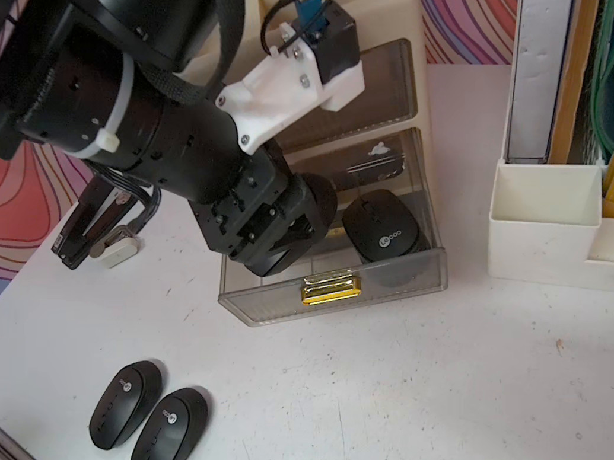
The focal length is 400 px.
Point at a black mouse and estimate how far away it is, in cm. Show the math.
Position in the image: (174, 428)
Edges: (146, 423), (190, 452)
Size in the image = sqrt((190 - 146)^2 + (452 - 423)^2) = 53 px
Real size: about 5.9 cm
Depth = focal length * real size / size in the image = 400 * 5.9 / 53 = 44.5 cm
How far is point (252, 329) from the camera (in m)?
0.483
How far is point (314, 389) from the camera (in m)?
0.424
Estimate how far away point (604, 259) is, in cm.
37.7
